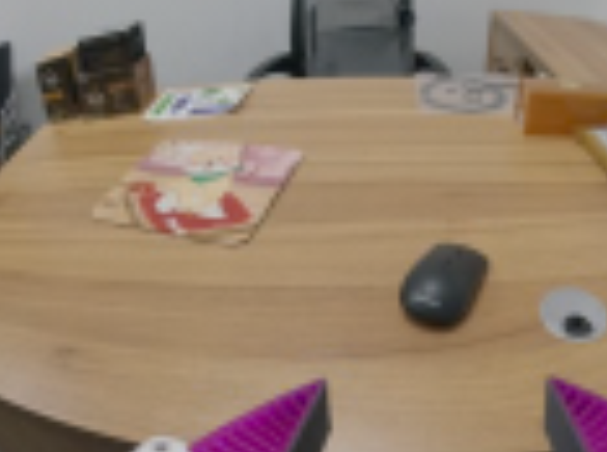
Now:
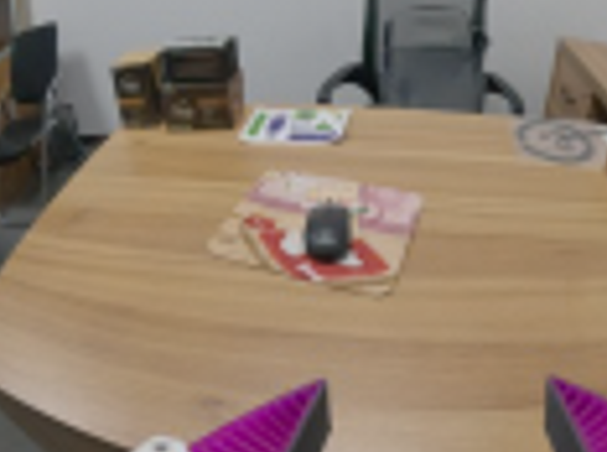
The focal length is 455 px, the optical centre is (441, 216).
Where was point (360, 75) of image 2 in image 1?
[288, 63]
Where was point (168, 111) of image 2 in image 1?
[84, 101]
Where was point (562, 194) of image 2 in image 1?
[461, 140]
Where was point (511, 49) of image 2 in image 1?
[444, 29]
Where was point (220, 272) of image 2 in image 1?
[97, 234]
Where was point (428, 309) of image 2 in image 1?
[283, 255]
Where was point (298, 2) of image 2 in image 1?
[234, 2]
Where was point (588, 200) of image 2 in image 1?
[491, 144]
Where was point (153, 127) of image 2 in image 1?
[72, 118]
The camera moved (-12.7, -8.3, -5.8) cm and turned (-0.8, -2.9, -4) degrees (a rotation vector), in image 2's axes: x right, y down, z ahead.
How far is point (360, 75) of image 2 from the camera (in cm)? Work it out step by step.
In image 1: (288, 63)
Lens distortion: too large to triangulate
Depth: about 150.6 cm
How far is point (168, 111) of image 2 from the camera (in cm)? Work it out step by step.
In image 1: (84, 101)
Lens distortion: too large to triangulate
Depth: about 75.0 cm
